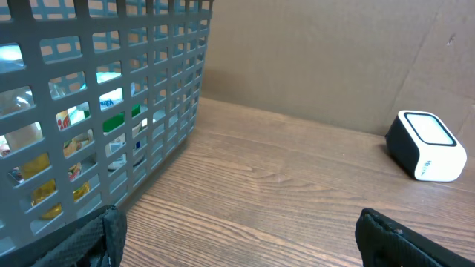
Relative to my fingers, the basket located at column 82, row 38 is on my left.
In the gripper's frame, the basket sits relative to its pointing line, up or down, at 6.0 centimeters up.
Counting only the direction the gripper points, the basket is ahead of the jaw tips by 9.1 centimeters.
